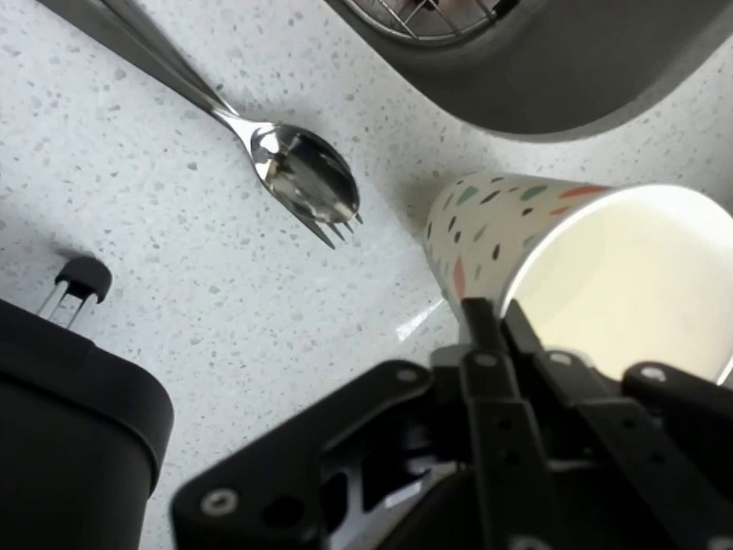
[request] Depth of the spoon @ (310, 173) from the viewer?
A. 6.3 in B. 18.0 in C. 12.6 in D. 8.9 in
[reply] D. 8.9 in
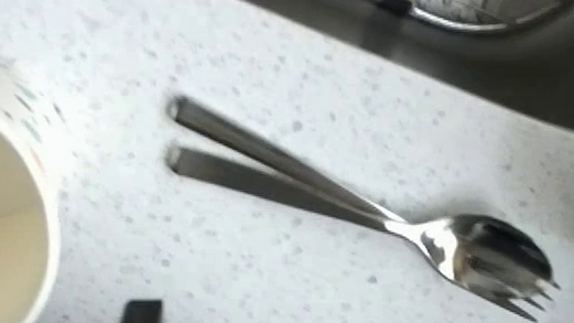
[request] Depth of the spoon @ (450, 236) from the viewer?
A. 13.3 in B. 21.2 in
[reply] A. 13.3 in
